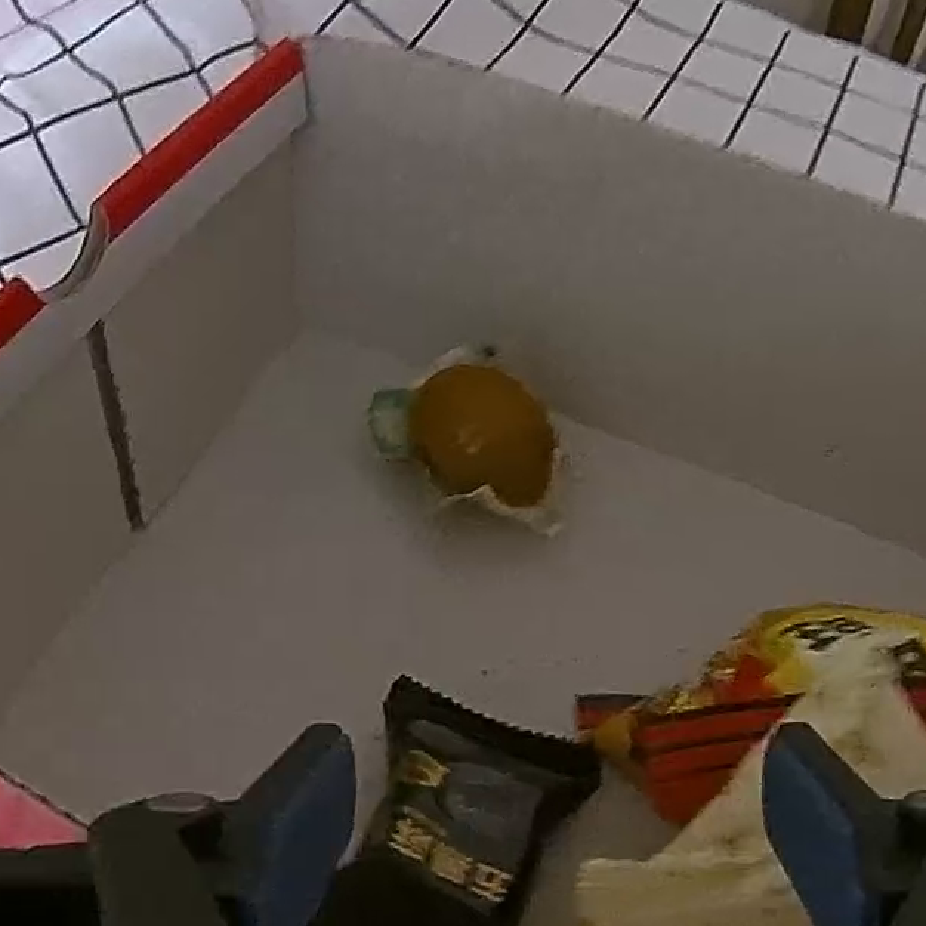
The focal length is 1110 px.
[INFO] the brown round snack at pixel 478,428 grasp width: 4.3 cm.
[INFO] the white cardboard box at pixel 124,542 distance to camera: 29.6 cm.
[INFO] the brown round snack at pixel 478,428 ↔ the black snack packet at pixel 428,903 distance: 13.6 cm.
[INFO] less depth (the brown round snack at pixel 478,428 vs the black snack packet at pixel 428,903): The black snack packet.
